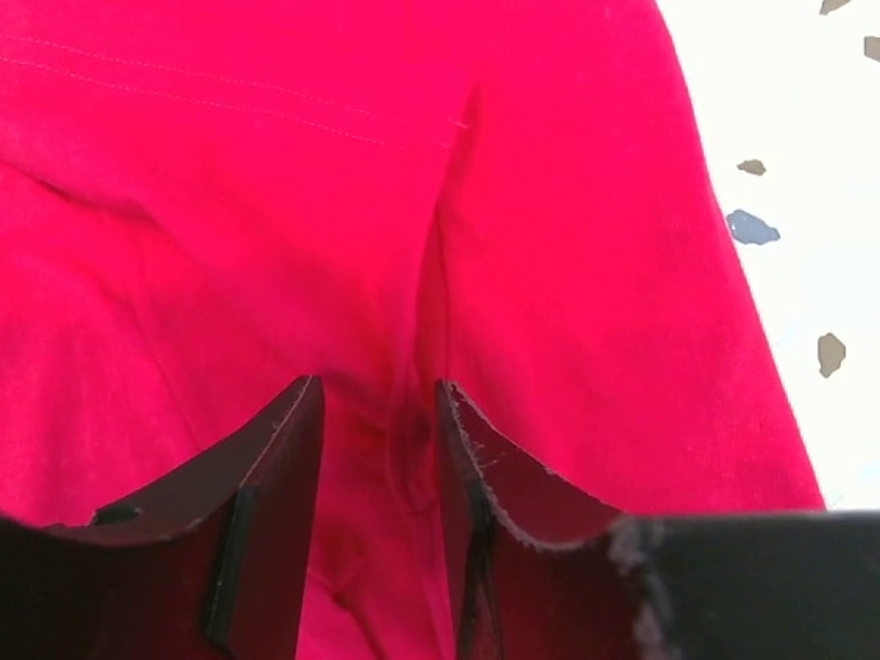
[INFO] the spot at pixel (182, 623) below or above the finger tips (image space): below
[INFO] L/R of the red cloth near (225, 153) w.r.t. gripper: left
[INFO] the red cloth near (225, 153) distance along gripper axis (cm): 6.1
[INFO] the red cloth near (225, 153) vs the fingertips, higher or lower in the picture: higher
